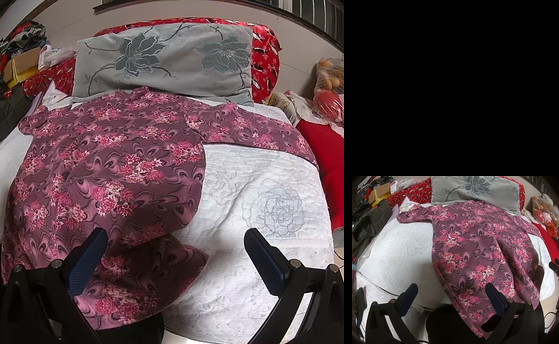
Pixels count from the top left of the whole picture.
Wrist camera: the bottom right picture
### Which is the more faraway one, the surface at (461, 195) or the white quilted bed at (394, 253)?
surface at (461, 195)

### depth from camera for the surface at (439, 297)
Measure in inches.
6.3

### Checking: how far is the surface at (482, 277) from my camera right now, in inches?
5.9

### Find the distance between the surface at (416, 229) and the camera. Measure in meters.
0.252

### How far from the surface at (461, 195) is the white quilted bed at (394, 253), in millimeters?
453

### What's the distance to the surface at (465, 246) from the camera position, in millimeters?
188

